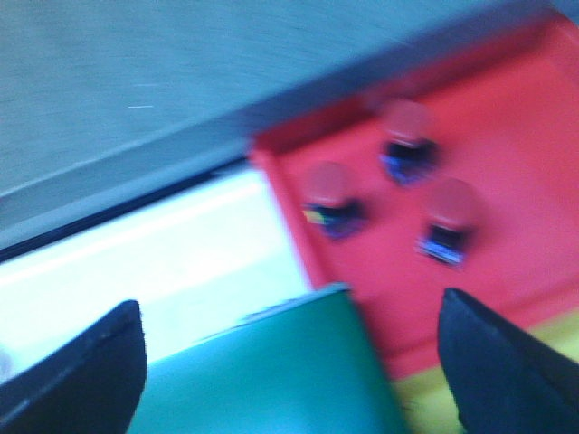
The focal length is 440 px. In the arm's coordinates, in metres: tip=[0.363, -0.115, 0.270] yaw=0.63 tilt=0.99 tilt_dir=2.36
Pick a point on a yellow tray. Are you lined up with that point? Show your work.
Yellow tray: at (429, 402)
Where the gripper would land if lowered vertically: (369, 427)
Error right in the picture: about 0.037 m
Error up in the picture: about 0.021 m
Picture right, in the arm's axes = (cos(yaw), sin(yaw)) = (cos(0.63), sin(0.63)) = (0.808, 0.589)
Picture up, in the arm's axes = (-sin(yaw), cos(yaw)) = (-0.589, 0.808)
Move = error right * picture right + error up * picture up = 0.037 * (0.808, 0.589) + 0.021 * (-0.589, 0.808) = (0.018, 0.039) m
Goal = tip + move = (0.363, -0.115) + (0.018, 0.039) = (0.381, -0.076) m
Length of the move = sqrt(0.018^2 + 0.039^2) = 0.043 m
Lined up (within 0.02 m)? 0.043 >= 0.02, so no
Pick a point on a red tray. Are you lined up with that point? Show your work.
Red tray: at (515, 163)
Where the gripper would land if lowered vertically: (369, 427)
Error right in the picture: about 0.147 m
Error up in the picture: about 0.205 m
Picture right, in the arm's axes = (cos(yaw), sin(yaw)) = (cos(0.63), sin(0.63)) = (0.808, 0.589)
Picture up, in the arm's axes = (-sin(yaw), cos(yaw)) = (-0.589, 0.808)
Move = error right * picture right + error up * picture up = 0.147 * (0.808, 0.589) + 0.205 * (-0.589, 0.808) = (-0.002, 0.252) m
Goal = tip + move = (0.363, -0.115) + (-0.002, 0.252) = (0.361, 0.137) m
Length of the move = sqrt((-0.002)^2 + 0.252^2) = 0.252 m
Lined up (within 0.02 m)? 0.252 >= 0.02, so no
